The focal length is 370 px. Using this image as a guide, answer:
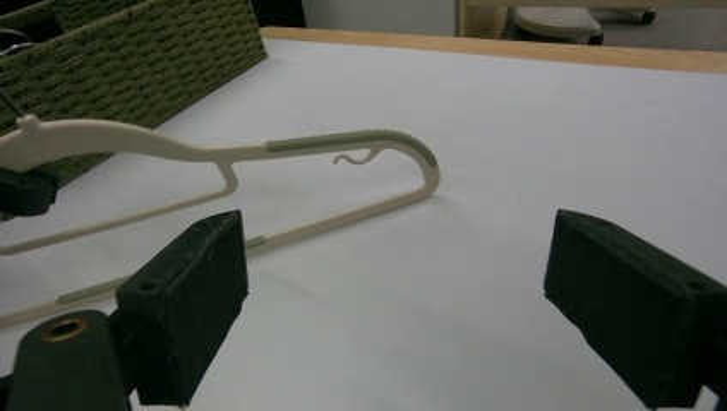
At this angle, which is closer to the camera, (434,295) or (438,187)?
(434,295)

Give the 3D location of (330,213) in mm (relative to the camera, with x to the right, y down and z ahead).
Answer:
(-25, 6, 288)

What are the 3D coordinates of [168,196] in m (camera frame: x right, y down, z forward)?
(-0.178, -0.008, 0.341)

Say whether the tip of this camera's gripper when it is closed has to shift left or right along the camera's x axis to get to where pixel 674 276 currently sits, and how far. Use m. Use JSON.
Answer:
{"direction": "right", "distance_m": 0.047}

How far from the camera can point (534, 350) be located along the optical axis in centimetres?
18.9

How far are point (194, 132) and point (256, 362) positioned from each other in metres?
0.300

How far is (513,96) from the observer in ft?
1.190

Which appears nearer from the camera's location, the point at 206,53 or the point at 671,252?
the point at 671,252

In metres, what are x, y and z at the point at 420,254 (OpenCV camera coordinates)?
(0.038, 0.032, 0.246)

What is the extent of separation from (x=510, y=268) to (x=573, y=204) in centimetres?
7.2

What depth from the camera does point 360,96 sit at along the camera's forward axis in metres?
0.416

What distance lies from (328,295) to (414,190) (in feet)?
0.333

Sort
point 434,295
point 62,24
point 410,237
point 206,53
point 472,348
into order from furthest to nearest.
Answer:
point 62,24, point 206,53, point 410,237, point 434,295, point 472,348

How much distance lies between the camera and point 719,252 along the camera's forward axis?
0.689 feet

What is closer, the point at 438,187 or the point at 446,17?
the point at 438,187

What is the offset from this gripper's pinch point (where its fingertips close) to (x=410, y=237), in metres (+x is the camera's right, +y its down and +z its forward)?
(0.024, 0.016, 0.146)

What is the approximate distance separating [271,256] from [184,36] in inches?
13.05

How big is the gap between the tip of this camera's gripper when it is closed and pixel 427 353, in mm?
115

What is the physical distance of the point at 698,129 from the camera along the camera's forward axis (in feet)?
0.934

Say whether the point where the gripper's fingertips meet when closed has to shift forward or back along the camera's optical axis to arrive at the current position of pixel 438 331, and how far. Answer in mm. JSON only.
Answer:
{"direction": "forward", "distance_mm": 93}

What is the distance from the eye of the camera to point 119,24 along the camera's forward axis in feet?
1.256

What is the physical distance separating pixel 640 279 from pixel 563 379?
5.29 inches

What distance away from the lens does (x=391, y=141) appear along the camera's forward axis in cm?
25.2

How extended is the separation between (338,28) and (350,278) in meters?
1.723

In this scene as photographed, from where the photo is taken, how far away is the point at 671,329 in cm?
6.5

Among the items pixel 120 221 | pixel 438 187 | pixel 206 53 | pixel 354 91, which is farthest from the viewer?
pixel 206 53

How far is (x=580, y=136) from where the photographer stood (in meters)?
0.304
